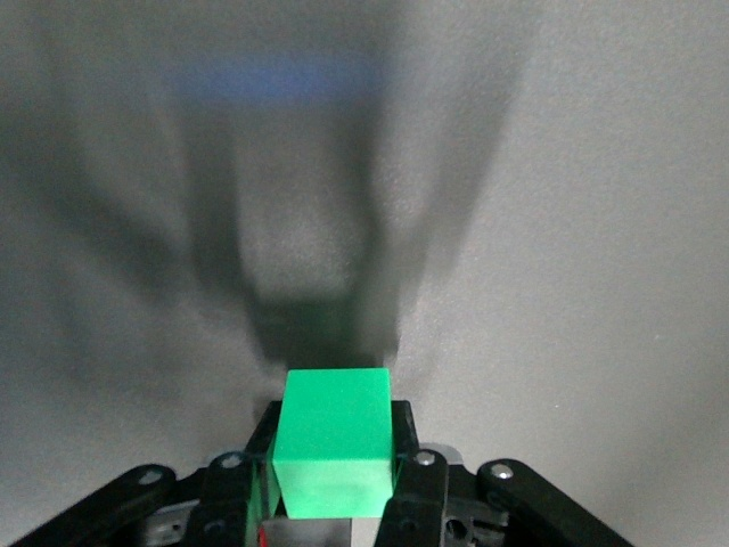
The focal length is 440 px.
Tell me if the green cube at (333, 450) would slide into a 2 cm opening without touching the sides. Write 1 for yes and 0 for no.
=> 0
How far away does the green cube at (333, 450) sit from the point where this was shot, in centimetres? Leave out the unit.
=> 12.5
